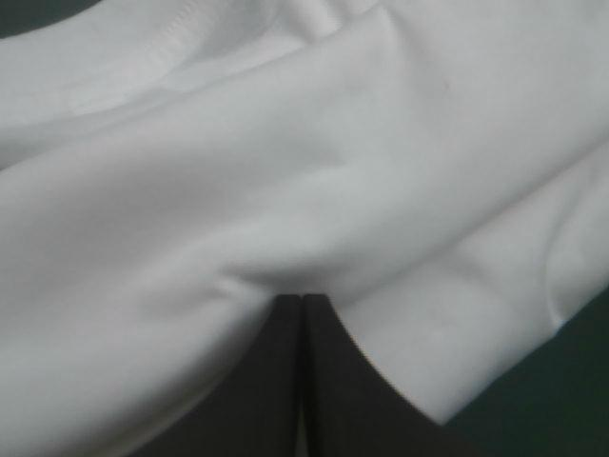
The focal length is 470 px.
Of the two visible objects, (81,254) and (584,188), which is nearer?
(81,254)

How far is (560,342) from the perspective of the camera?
0.494ft

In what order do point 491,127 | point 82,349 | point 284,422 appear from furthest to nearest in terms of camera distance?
point 491,127
point 82,349
point 284,422

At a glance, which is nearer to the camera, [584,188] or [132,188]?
[132,188]

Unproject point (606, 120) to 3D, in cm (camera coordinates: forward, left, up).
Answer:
(16.7, -10.7, 3.0)

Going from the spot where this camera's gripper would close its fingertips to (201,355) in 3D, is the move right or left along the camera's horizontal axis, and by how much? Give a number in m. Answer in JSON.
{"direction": "left", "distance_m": 0.027}

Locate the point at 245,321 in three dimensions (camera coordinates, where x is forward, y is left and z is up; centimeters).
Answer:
(12.6, 1.5, -3.1)

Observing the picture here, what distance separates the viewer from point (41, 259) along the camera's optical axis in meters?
0.116

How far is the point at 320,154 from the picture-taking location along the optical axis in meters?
0.141

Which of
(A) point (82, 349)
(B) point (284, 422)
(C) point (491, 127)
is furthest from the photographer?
(C) point (491, 127)

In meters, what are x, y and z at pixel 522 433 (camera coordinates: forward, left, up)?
(0.143, -0.067, -0.069)

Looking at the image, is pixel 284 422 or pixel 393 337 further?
pixel 393 337

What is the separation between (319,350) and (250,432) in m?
0.027

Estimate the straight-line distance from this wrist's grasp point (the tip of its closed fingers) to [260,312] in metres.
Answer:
0.015

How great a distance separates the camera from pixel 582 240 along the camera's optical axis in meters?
0.158

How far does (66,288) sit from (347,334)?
0.071 m

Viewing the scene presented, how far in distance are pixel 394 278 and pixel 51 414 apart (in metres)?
0.096

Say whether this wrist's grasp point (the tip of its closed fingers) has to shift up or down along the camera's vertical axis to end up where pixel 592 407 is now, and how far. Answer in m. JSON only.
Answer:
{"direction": "down", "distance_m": 0.032}

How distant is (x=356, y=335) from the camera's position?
5.42 inches

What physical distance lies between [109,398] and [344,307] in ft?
0.215

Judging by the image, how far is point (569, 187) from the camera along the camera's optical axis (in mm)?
164

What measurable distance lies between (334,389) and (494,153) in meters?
0.109

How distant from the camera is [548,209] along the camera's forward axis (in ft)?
0.524

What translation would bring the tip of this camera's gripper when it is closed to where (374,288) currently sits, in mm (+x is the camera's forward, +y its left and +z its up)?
(21, -21, 6)

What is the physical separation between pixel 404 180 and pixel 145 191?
0.250ft

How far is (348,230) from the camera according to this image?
13.6cm

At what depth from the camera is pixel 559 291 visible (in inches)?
6.05
